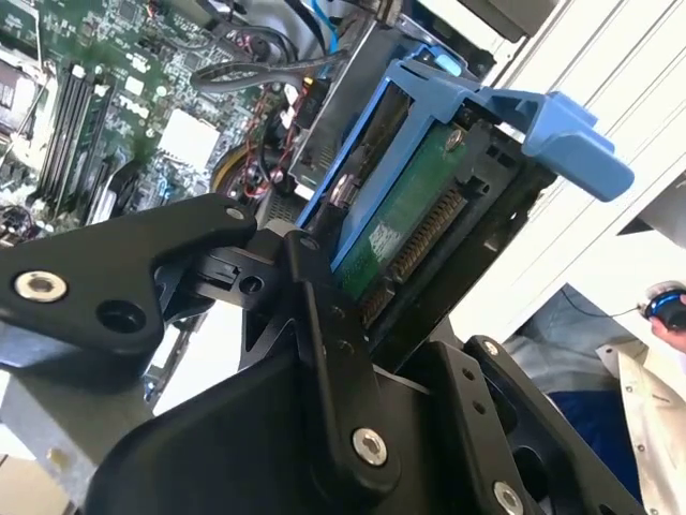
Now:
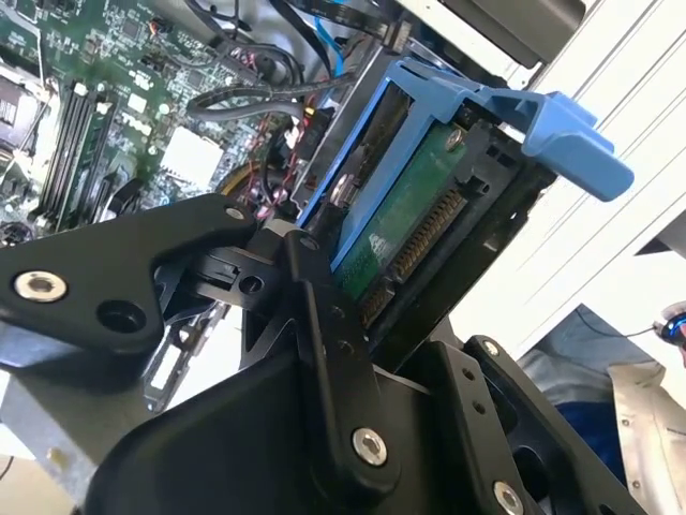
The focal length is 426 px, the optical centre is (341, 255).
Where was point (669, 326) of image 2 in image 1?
[652, 305]
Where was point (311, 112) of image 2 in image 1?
[309, 81]
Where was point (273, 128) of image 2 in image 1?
[269, 110]
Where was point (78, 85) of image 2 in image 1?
[76, 67]
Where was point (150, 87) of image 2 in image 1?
[147, 70]
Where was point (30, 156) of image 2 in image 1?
[28, 139]
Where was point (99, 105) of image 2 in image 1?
[96, 87]
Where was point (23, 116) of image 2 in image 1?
[20, 99]
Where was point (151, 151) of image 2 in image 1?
[149, 134]
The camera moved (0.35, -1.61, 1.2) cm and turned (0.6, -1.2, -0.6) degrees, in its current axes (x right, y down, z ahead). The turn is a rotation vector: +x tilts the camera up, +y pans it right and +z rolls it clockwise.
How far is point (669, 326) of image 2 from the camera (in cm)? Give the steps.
Same point in image 1: (652, 305)
Lens distortion: small
Without the rotation = (652, 305) rotated by (-0.6, 1.2, 0.6) degrees = (666, 314)
Disparity in y = 314 − 326 = -12 px
Pixels from centre = 314 − 255 = 59 px
Depth = (focal length × move down − pixels from centre × move ahead) ÷ disparity = (426 × (-1.61) − 59 × 1.2) ÷ (-12) = (-685.86 − 70.8) ÷ (-12) = -756.66 ÷ (-12) = 63.1 cm
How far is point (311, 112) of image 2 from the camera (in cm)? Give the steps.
Same point in image 1: (309, 81)
Lens distortion: small
Without the rotation = (309, 81) rotated by (-0.6, 1.2, 0.6) degrees = (320, 86)
Disparity in y = 86 − 112 = -26 px
Pixels from centre = 86 − 255 = -169 px
Depth = (focal length × move down − pixels from centre × move ahead) ÷ disparity = (426 × (-1.61) − (-169) × 1.2) ÷ (-26) = (-685.86 − (-202.8)) ÷ (-26) = -483.06 ÷ (-26) = 18.6 cm
